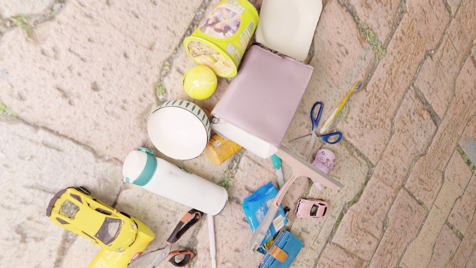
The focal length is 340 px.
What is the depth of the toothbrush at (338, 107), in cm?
93.3
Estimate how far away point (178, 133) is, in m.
0.607
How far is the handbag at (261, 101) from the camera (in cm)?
68.4
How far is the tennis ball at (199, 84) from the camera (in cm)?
65.0
